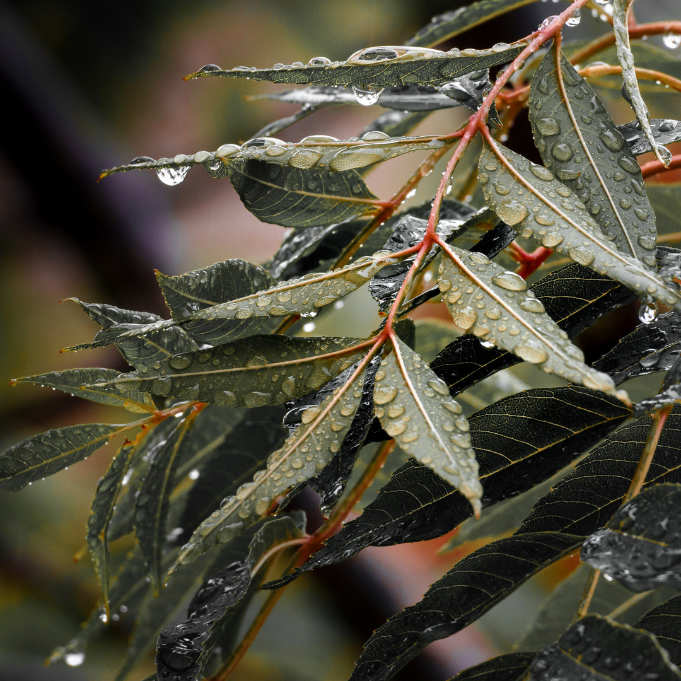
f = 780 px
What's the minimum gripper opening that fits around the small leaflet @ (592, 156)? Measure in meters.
About 0.013m

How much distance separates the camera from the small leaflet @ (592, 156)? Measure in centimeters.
About 13.3cm

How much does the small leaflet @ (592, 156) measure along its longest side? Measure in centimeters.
About 4.1cm

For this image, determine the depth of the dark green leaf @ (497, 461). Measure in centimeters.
About 13.4cm

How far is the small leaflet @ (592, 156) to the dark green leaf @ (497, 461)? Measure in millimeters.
About 55mm

